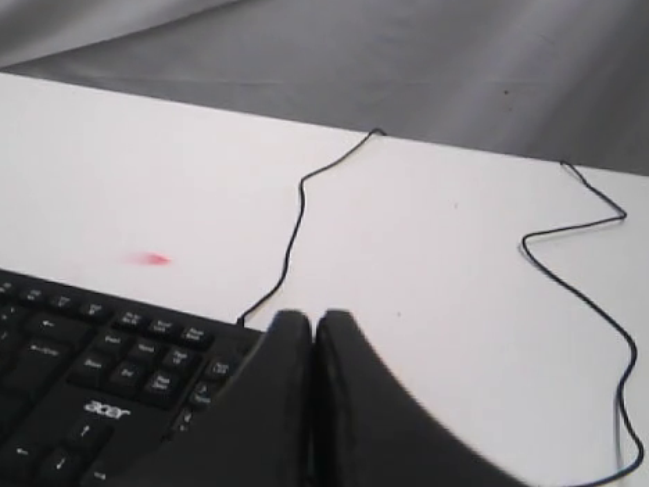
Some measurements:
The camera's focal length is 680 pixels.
[request] Could you estimate how far the spot at column 339, row 305 is from the camera? [mm]
[reply] 450 mm
[request] Could you estimate how far the spot at column 175, row 83 is from the camera? [mm]
[reply] 1274 mm
[request] Could you estimate how far the spot at column 526, row 24 is from the camera? [mm]
[reply] 1133 mm
[request] Could you estimate how far the spot at column 319, row 15 is from the camera? [mm]
[reply] 1170 mm
[request] Could you estimate how far the spot at column 483, row 85 is from the camera? [mm]
[reply] 1197 mm
[request] Could you estimate how far the spot at column 24, row 441 is from the camera? [mm]
[reply] 305 mm
[request] Guess how far the spot at column 33, row 357 is from the lens. [mm]
[reply] 345 mm
[request] How far are the spot at column 483, row 85 and the spot at column 339, row 305 from each other? [mm]
[reply] 856 mm
